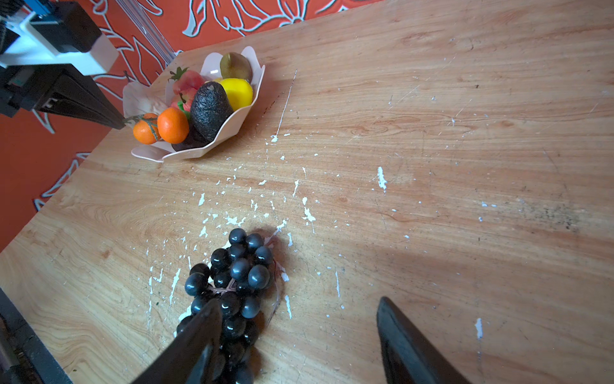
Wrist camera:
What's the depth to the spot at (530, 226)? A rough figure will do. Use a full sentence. The depth at the spot at (530, 226) is 175 mm.
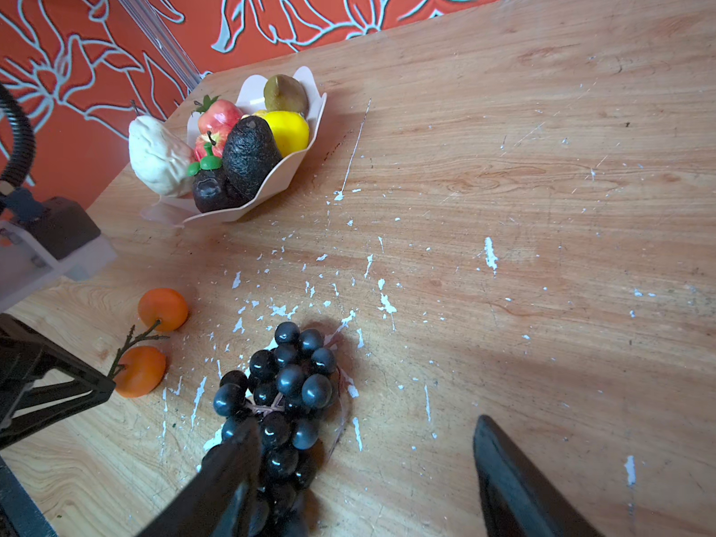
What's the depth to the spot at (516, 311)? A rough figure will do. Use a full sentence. The depth at the spot at (516, 311) is 208 mm.
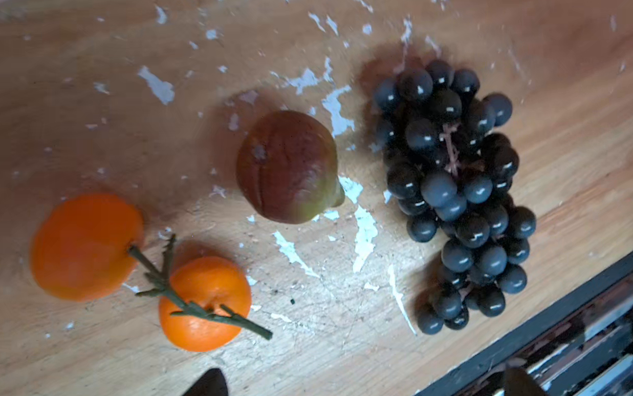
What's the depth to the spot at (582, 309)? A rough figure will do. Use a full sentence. The depth at the spot at (582, 309) is 268 mm.
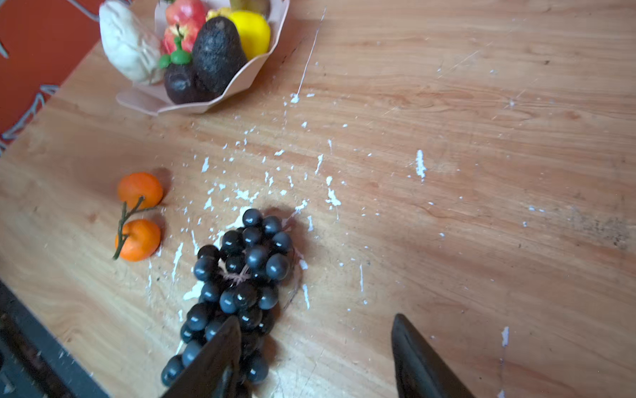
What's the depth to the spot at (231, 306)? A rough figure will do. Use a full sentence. The depth at the spot at (231, 306) is 185 mm.
